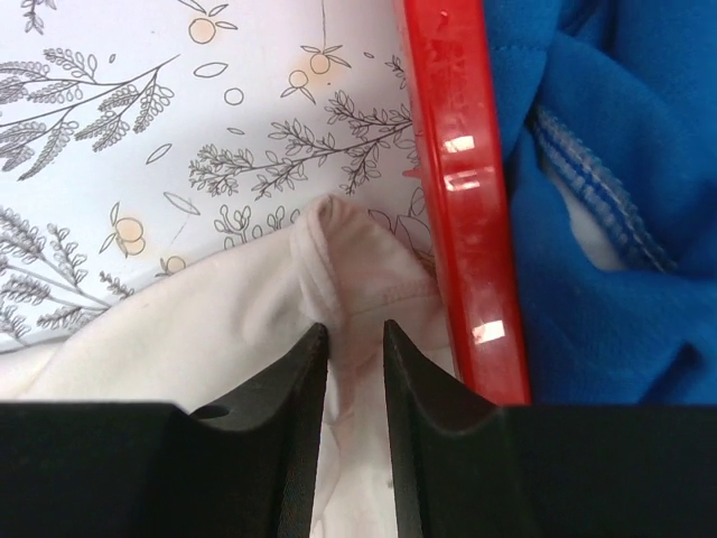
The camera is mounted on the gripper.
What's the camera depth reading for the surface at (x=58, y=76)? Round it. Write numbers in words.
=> Six inches.
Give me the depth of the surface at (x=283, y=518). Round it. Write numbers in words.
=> Three inches.
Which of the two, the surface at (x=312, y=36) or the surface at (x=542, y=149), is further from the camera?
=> The surface at (x=312, y=36).
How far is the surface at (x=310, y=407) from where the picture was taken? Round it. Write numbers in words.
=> Four inches.
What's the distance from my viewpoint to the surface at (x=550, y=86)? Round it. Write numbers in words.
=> Four inches.
